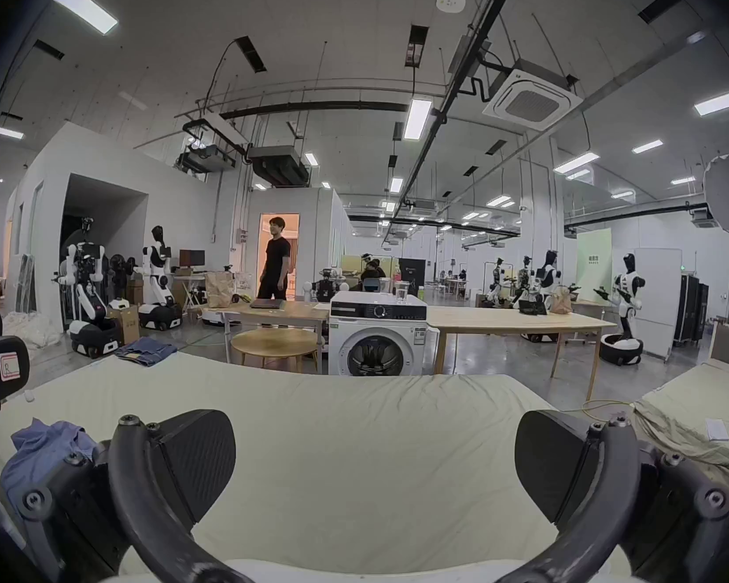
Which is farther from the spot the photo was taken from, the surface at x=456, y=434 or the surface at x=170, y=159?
The surface at x=170, y=159.
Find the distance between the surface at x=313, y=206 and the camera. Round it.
Around 6.3 m.
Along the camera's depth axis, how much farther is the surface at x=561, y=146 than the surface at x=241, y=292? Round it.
Around 3.0 m.
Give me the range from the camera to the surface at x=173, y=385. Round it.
Around 0.7 m.
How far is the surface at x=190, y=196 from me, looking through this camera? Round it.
Around 4.7 m.
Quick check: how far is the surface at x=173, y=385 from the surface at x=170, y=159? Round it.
Around 6.2 m.
